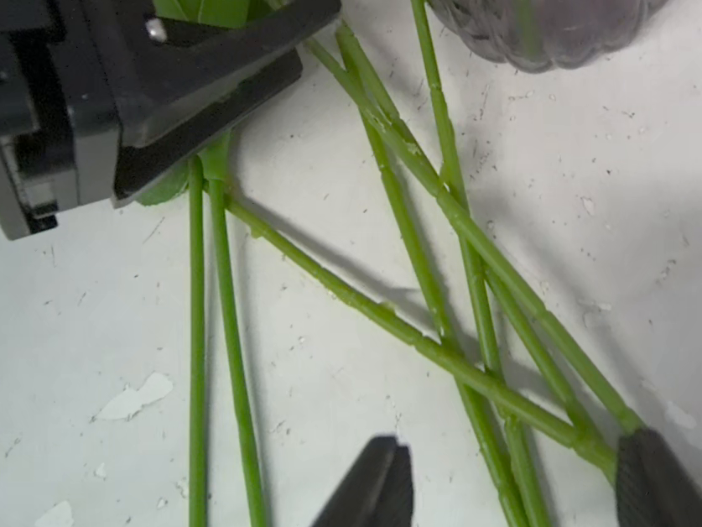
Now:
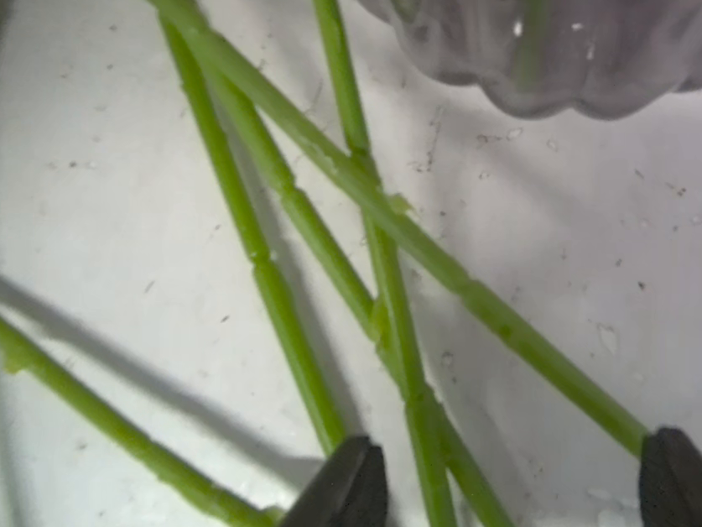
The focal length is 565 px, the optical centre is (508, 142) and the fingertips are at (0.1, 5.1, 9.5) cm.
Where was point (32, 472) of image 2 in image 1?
[257, 302]
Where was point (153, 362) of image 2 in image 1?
[324, 239]
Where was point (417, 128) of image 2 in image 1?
[474, 97]
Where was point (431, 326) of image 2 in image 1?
[480, 204]
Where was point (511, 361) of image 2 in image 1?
[529, 225]
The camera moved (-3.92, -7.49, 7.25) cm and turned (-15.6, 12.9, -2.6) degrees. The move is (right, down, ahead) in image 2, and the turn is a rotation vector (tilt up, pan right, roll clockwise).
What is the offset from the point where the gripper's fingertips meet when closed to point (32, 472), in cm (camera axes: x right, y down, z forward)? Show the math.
Same point in image 1: (257, 302)
Lens distortion: small
With the camera's turn undone = (257, 302) rotated by (15.6, -12.9, 2.6) degrees = (94, 139)
Shift in y = 139 - 472 = -333 px
Pixels from centre = 139 - 142 = -3 px
Depth = (focal length * move down - pixels from centre * move ahead) / shift = (565 * (-7.49) - (-3) * 7.25) / (-333) = (-4231.85 - (-21.75)) / (-333) = -4210.1 / (-333) = 12.6 cm
Right of the camera: about -10.7 cm
Down from the camera: about 6.9 cm
From the fingertips = (right, down, depth) - fingertips = (-10.7, 6.9, 12.6) - (0.1, 5.1, 9.5) = (-10.8, 1.8, 3.1) cm
If I closed now, would that point be between the fingertips? no
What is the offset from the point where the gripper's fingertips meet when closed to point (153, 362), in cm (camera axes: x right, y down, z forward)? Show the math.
Same point in image 1: (324, 239)
Lens distortion: small
With the camera's turn undone = (324, 239) rotated by (15.6, -12.9, 2.6) degrees = (170, 73)
Shift in y = 73 - 362 = -289 px
Pixels from centre = 73 - 142 = -69 px
Depth = (focal length * move down - pixels from centre * move ahead) / shift = (565 * (-7.49) - (-69) * 7.25) / (-289) = (-4231.85 - (-500.25)) / (-289) = -3731.6 / (-289) = 12.9 cm
Right of the camera: about -8.1 cm
Down from the camera: about 4.7 cm
From the fingertips = (right, down, depth) - fingertips = (-8.1, 4.7, 12.9) - (0.1, 5.1, 9.5) = (-8.2, -0.4, 3.4) cm
If I closed now, would that point be between the fingertips? no
